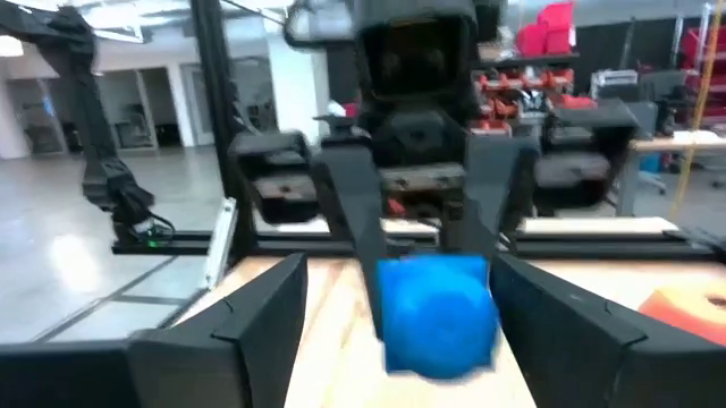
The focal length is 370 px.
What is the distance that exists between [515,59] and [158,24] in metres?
4.469

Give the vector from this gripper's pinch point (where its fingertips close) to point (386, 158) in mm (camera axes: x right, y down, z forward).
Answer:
(0, -43, 76)

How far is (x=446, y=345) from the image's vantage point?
0.085 meters

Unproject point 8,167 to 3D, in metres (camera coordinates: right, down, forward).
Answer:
(-4.543, -0.496, 4.631)

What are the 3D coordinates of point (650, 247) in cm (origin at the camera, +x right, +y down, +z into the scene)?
(41.8, 6.1, 53.0)

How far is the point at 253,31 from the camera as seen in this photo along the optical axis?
451.4 centimetres

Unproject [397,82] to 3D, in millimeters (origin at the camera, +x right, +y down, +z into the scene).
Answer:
(15, -58, 170)

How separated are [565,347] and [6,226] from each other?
5095 millimetres

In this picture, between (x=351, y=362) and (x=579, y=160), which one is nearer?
(x=579, y=160)

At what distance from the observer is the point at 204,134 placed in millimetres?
4921

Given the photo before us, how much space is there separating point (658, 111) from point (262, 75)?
4122 millimetres

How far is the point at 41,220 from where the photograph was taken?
3729mm

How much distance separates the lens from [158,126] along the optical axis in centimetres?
483.6

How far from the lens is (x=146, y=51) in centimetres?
456.0

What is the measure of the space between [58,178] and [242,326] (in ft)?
20.491

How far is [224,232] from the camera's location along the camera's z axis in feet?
1.927

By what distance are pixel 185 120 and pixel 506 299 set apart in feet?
17.922

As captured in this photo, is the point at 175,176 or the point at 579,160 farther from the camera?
the point at 175,176

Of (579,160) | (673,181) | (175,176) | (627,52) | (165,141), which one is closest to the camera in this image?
(579,160)

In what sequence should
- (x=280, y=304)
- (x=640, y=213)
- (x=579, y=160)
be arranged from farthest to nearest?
(x=640, y=213)
(x=579, y=160)
(x=280, y=304)

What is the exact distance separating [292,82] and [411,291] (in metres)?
4.895

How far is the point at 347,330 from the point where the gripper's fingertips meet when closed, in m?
0.343

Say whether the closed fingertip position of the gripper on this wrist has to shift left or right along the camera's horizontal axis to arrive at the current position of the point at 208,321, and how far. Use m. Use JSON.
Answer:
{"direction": "left", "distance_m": 0.039}

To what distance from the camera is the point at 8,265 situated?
2726 millimetres

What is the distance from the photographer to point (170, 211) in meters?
3.319

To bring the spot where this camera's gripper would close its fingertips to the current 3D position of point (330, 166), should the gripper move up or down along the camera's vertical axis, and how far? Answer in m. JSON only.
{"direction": "up", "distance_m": 0.036}

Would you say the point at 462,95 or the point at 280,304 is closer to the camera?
the point at 280,304
